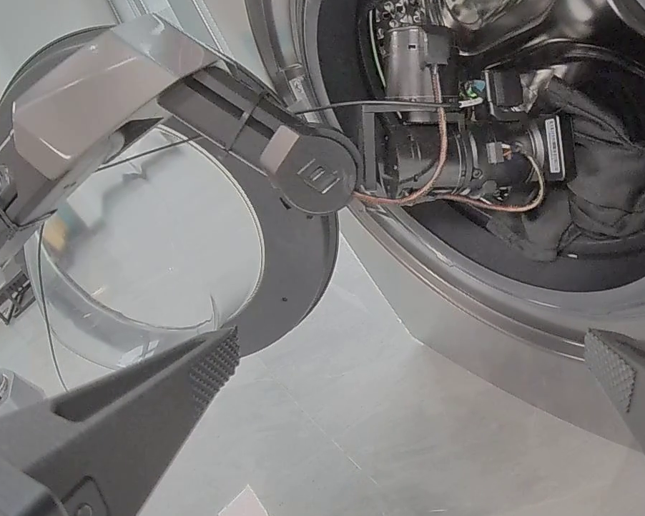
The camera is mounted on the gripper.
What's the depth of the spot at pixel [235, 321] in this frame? ~0.51 m.
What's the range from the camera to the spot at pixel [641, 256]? ~0.21 m.
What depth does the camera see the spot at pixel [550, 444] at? ~0.45 m.
